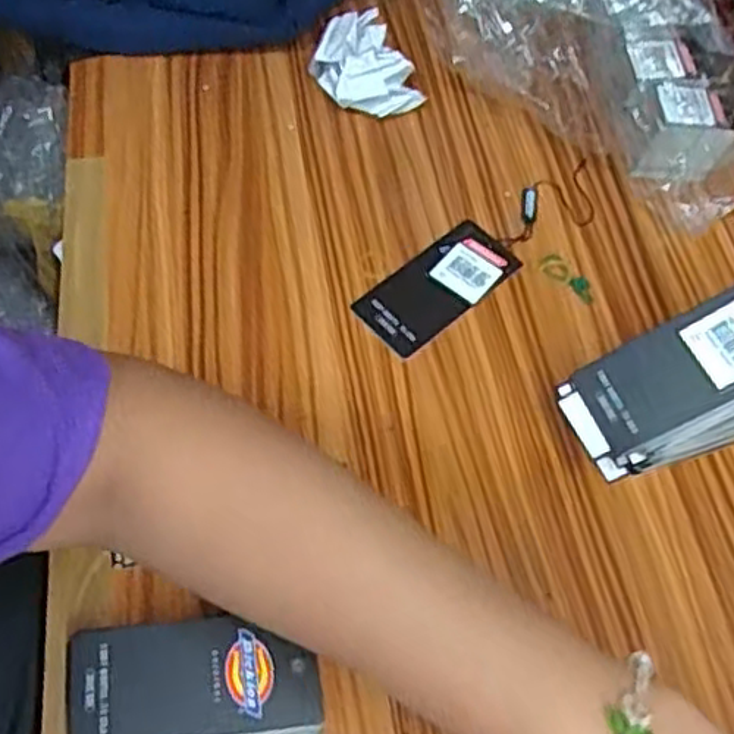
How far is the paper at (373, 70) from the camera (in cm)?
60.4
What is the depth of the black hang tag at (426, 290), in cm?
53.9
